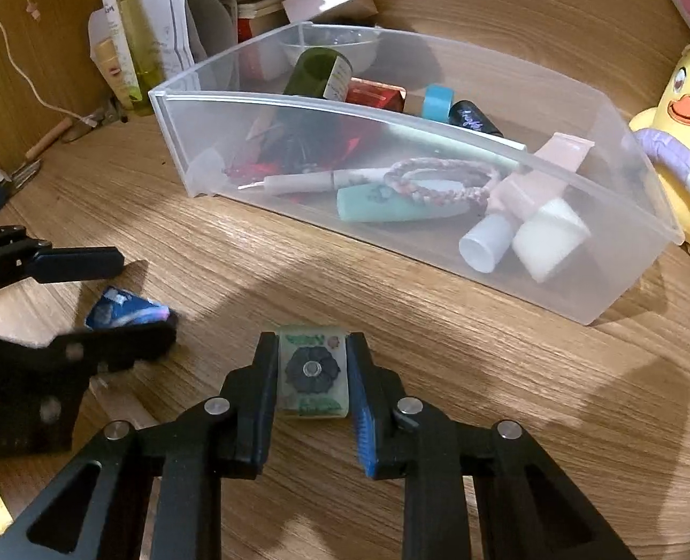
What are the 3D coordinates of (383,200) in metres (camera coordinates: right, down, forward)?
(0.017, -0.034, 0.140)

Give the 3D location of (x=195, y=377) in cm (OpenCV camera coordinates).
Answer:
(-6.2, 4.2, 12.6)

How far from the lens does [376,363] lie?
0.132 meters

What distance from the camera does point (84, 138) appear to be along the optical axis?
0.912 ft

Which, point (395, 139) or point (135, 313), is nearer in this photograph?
point (395, 139)

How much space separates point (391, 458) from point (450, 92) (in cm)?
22.8

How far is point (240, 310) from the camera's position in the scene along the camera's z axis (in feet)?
0.482

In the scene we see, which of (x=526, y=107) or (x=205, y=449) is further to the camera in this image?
(x=526, y=107)

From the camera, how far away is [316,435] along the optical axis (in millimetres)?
114

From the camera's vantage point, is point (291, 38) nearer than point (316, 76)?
No

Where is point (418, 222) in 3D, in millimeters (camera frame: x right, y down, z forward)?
(32, -25, 141)

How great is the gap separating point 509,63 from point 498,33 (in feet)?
0.373

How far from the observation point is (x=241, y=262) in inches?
6.43

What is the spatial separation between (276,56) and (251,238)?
0.153 m

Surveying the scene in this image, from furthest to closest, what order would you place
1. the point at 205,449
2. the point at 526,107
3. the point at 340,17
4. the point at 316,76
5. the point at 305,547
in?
the point at 340,17, the point at 526,107, the point at 316,76, the point at 305,547, the point at 205,449

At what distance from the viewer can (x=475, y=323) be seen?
0.142 meters

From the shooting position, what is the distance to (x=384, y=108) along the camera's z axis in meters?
0.209

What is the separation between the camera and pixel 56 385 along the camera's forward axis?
0.070 m

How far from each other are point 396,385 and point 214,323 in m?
0.090

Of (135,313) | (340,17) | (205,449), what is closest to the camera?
(205,449)

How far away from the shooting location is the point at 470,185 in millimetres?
113

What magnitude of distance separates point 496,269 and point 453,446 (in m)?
0.098

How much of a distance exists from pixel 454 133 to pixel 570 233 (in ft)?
0.198
